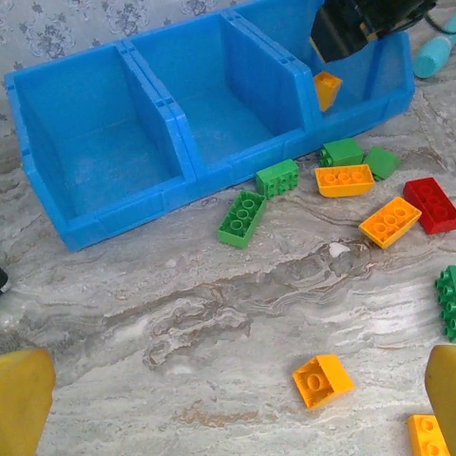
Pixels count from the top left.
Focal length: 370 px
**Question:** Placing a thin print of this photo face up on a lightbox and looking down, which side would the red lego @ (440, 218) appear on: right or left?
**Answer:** right

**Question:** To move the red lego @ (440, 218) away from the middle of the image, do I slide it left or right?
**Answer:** right

